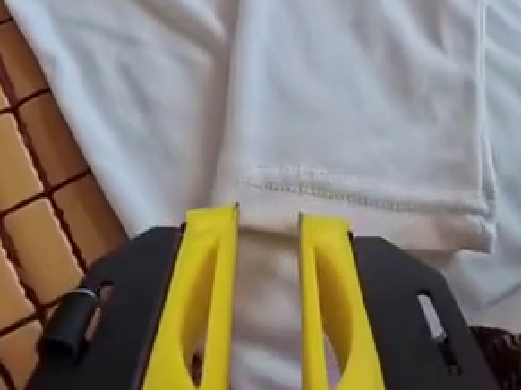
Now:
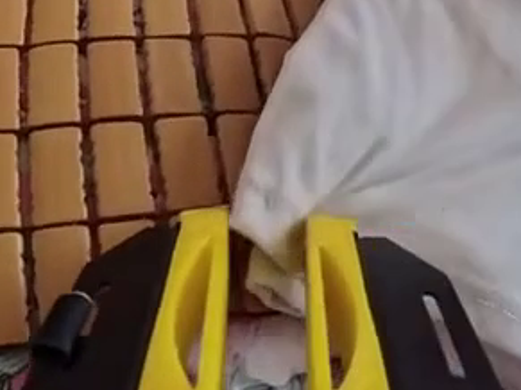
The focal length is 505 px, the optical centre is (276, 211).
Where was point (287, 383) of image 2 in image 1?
hidden
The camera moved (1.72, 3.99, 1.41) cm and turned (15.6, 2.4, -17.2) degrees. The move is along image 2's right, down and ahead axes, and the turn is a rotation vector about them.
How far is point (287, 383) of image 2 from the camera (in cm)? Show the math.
Same point in image 1: hidden, so can't triangulate
Depth ≈ 17.0 cm
